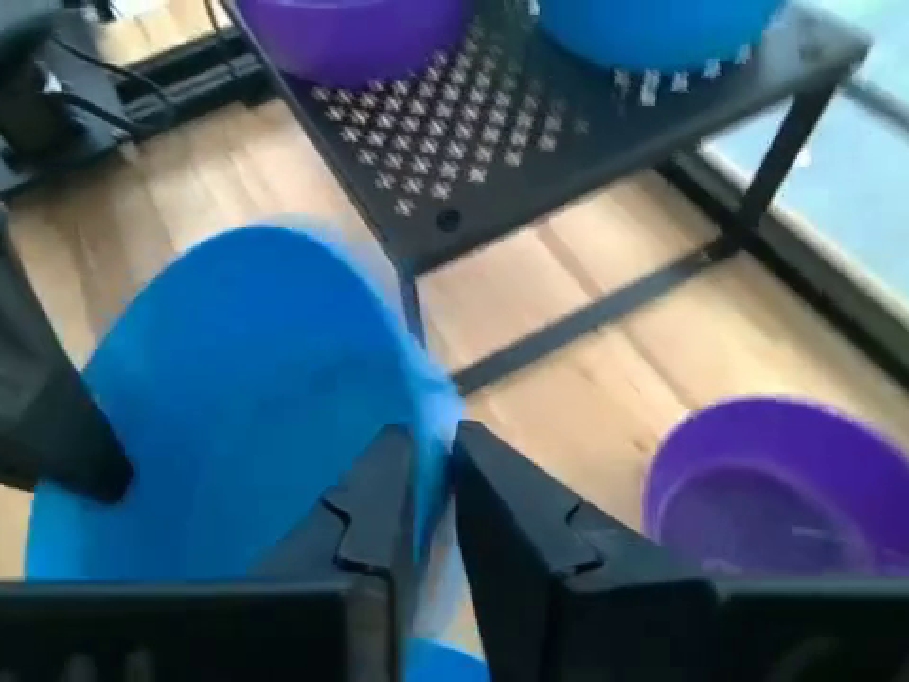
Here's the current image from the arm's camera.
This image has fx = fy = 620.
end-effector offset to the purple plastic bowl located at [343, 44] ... 2.5 cm left, then 8.2 cm up, then 17.7 cm forward
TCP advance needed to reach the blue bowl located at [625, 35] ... 16.5 cm
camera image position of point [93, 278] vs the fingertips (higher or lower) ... Higher
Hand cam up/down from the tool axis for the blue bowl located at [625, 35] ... Up
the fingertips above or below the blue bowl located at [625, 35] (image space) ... Below
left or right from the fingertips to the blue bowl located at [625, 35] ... Right
